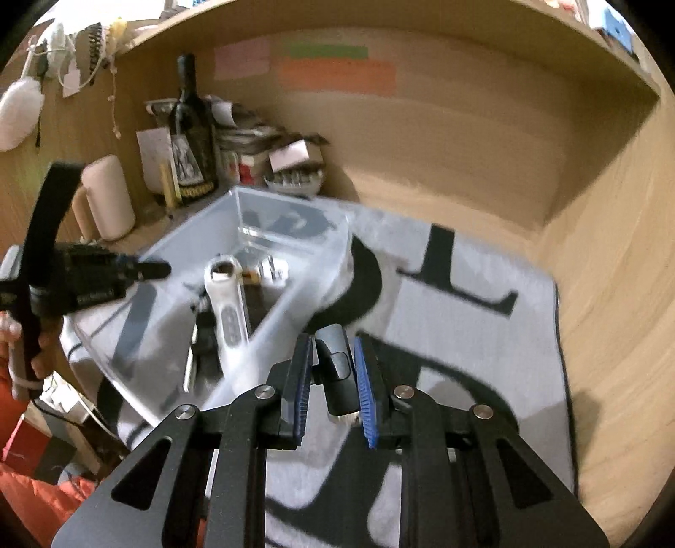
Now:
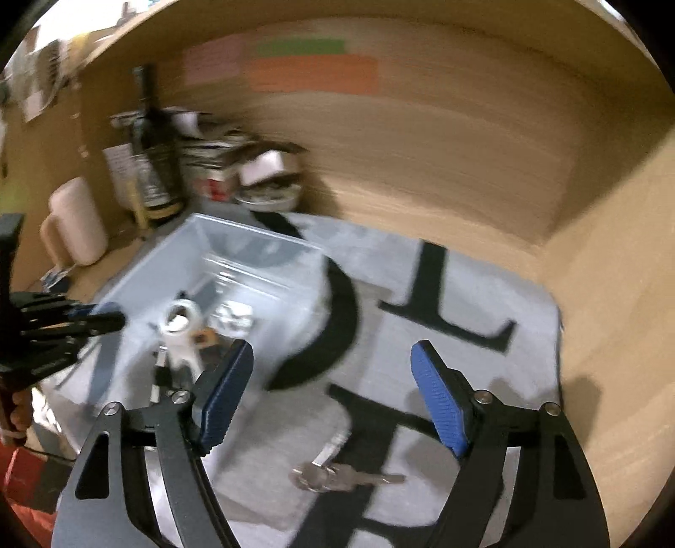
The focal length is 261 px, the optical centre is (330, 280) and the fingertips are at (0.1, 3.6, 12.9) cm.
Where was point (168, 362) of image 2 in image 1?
[210, 308]
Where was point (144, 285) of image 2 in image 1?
[180, 250]
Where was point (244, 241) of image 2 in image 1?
[276, 216]
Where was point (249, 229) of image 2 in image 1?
[285, 201]
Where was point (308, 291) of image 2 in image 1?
[336, 256]
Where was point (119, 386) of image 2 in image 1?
[151, 339]
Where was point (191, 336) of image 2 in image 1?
[235, 285]
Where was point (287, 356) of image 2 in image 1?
[319, 307]
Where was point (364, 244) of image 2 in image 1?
[382, 224]
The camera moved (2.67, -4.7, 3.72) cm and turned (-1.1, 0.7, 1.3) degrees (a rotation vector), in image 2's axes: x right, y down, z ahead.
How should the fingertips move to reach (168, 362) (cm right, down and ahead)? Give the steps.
Same point in image 1: (210, 308)
Lens distortion: too large to triangulate
Depth ≈ 19.8 cm
Right of the camera ≈ -15.0 cm
Down from the camera ≈ 7.6 cm
Offset = (right, down, depth) - fingertips = (-15.0, 7.6, 19.8) - (0.1, 3.6, 12.9) = (-15.1, 4.0, 6.9) cm
Between the fingers? no
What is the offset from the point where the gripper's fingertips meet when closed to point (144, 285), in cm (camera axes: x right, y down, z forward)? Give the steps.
Same point in image 1: (180, 250)
Lens distortion: too large to triangulate
Depth ≈ 21.8 cm
Right of the camera ≈ -19.0 cm
Down from the camera ≈ 0.5 cm
Offset = (right, down, depth) - fingertips = (-19.0, 0.5, 21.8) - (0.1, 3.6, 12.9) = (-19.1, -3.1, 8.9) cm
Between the fingers? no
